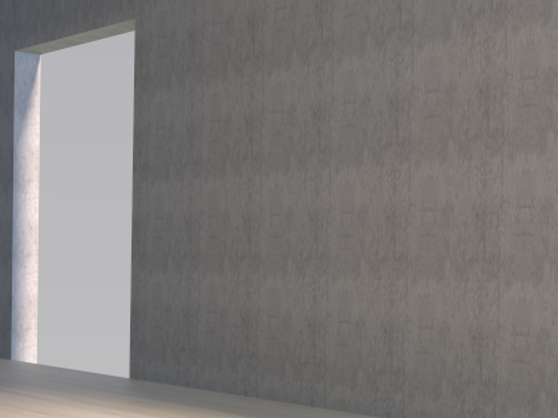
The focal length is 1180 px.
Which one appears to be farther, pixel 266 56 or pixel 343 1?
pixel 266 56

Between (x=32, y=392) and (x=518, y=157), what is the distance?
8.96ft

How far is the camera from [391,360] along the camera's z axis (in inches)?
203

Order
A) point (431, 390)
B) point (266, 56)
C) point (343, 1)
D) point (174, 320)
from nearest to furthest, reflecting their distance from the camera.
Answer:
point (431, 390) → point (343, 1) → point (266, 56) → point (174, 320)

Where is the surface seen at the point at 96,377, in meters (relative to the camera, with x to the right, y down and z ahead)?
(-1.05, 0.97, 6.70)

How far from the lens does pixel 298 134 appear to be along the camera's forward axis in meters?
5.69

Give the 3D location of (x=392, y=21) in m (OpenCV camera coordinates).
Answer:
(0.49, -0.81, 5.25)

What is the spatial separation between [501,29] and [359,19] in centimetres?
82

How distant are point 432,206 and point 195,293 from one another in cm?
172

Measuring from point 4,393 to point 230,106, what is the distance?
6.07 feet

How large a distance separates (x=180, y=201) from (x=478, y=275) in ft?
6.94

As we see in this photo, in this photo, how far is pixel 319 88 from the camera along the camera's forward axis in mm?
5590

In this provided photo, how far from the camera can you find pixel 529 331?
4.60 m

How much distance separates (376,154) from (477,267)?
769mm

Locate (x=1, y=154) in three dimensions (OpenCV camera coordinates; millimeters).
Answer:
(-1873, -366, 7986)

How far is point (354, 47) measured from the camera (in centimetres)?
543

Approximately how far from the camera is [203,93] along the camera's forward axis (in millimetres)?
6279

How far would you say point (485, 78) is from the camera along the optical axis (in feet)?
15.9

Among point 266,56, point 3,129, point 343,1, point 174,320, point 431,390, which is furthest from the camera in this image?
point 3,129

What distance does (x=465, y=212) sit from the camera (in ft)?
16.0

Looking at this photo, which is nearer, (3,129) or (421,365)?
(421,365)

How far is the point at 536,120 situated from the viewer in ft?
15.2
